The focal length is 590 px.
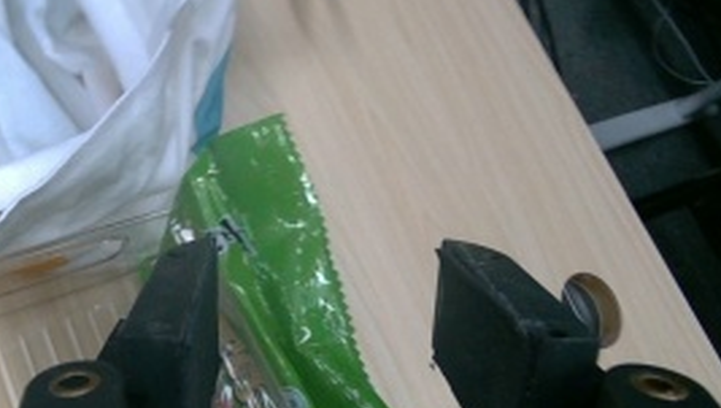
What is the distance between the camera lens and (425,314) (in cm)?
33.5

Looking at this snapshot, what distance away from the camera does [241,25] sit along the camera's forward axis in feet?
1.152

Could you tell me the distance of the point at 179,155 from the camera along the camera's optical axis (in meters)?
0.222

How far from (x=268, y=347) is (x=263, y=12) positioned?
0.266 metres

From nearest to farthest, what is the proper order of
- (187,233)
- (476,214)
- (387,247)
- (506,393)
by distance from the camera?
(506,393)
(187,233)
(387,247)
(476,214)

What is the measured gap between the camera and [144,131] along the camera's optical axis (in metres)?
0.195

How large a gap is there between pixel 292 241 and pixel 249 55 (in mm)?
223

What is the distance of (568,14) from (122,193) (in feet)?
5.042

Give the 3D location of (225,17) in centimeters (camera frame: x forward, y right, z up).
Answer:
(24.2, -5.6, 7.6)

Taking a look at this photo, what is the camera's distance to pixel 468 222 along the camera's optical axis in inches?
14.71

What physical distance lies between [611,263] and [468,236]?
113mm

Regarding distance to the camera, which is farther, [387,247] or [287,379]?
[387,247]

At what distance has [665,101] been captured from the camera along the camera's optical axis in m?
1.577

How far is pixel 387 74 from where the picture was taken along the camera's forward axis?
0.388 metres

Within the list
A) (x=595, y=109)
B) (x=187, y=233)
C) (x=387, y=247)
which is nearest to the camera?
(x=187, y=233)

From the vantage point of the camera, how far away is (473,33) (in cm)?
43.8

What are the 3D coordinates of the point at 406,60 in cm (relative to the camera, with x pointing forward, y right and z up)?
(40.0, 2.8, 9.3)

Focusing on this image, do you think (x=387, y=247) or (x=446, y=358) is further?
(x=387, y=247)

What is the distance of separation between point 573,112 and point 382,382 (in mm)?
259

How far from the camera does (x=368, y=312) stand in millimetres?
319

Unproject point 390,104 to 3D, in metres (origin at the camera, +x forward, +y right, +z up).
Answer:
(0.380, 0.017, 0.062)

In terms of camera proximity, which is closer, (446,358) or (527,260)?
(446,358)

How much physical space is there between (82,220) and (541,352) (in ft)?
0.558
